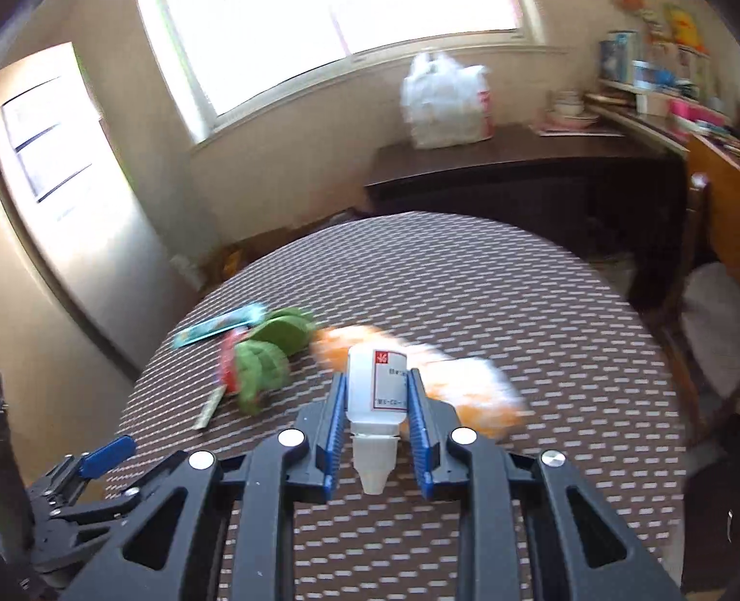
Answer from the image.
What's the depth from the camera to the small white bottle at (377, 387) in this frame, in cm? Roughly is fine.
Roughly 11 centimeters.
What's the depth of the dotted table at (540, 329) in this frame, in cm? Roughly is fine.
Roughly 21 centimeters.
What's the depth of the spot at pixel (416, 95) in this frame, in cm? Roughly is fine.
Roughly 73 centimeters.
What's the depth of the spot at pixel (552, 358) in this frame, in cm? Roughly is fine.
Roughly 19 centimeters.
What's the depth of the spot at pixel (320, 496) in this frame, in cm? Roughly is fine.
Roughly 6 centimeters.
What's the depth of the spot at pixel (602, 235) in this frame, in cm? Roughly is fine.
Roughly 68 centimeters.
